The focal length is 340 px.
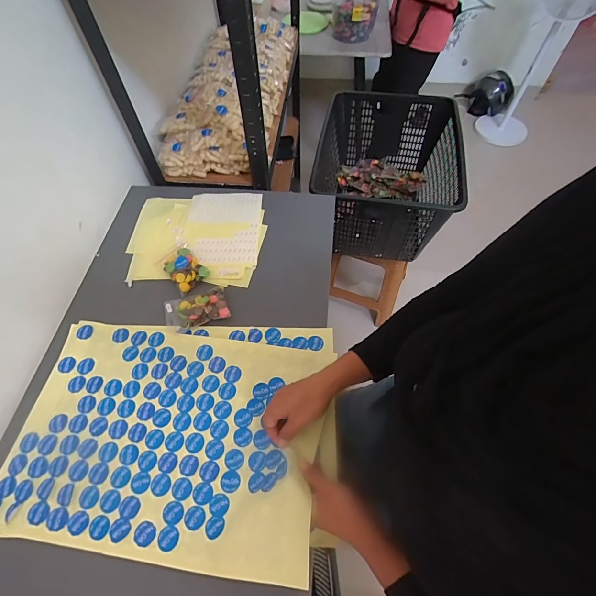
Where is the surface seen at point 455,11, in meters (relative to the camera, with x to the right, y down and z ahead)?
(0.622, -1.132, 1.335)

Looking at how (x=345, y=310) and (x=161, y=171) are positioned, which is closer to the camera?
(x=161, y=171)

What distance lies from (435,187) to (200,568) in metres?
1.112

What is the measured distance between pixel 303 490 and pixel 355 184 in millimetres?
1045

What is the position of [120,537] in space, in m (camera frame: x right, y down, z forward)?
(-0.235, 0.318, 0.448)

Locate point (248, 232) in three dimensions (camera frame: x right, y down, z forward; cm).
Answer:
(-10.4, -13.7, 70.7)

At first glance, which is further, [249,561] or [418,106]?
[418,106]

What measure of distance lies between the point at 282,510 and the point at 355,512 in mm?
91

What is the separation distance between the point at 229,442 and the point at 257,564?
0.155 metres

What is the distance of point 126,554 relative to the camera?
44.0 centimetres

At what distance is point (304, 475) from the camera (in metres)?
0.451

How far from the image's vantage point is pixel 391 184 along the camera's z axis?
3.932 feet

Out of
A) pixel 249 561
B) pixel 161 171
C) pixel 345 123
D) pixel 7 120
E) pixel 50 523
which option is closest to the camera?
pixel 249 561

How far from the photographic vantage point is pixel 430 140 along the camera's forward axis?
118.6 cm

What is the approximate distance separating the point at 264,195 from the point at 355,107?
2.006 ft

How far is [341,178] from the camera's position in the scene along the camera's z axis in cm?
123.8

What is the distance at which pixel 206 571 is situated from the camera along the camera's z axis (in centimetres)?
41.8

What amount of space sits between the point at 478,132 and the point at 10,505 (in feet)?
8.420

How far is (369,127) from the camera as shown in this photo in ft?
3.884

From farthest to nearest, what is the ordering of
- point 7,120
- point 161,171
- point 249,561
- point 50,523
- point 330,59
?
point 330,59
point 161,171
point 7,120
point 50,523
point 249,561

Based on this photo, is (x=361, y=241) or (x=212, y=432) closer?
(x=212, y=432)

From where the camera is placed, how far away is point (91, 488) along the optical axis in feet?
1.581

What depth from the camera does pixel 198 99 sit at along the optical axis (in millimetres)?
871
